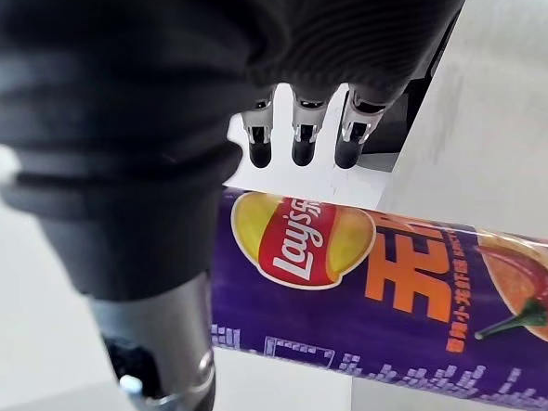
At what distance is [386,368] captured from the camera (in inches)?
3.67

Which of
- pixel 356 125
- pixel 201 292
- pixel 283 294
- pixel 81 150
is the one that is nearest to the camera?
pixel 81 150

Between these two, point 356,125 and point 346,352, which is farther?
point 356,125

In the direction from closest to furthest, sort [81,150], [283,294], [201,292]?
[81,150], [201,292], [283,294]

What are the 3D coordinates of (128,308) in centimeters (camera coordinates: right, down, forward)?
(-3.2, 2.2, 5.8)

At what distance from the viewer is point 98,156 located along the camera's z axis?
4.7cm

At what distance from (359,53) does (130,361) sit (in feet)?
0.316

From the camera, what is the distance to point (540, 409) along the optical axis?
0.316ft

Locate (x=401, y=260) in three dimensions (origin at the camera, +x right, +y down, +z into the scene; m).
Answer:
(0.044, 0.019, 0.098)

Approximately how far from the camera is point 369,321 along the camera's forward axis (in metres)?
0.090

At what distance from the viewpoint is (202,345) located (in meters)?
0.071

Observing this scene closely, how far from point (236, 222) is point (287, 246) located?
0.067 feet

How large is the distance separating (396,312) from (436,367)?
0.89 inches

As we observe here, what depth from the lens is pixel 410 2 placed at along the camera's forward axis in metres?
0.065

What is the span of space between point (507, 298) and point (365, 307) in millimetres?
46

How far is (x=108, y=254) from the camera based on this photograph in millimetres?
53

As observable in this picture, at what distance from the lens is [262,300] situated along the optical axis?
0.302 feet

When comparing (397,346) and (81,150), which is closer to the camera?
(81,150)

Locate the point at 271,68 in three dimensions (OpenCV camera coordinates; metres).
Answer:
(-0.001, -0.033, 0.070)

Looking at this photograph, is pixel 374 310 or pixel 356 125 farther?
pixel 356 125

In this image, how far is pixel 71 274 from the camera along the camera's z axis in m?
0.057

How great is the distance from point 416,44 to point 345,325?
83mm

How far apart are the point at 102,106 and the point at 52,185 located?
1.8cm
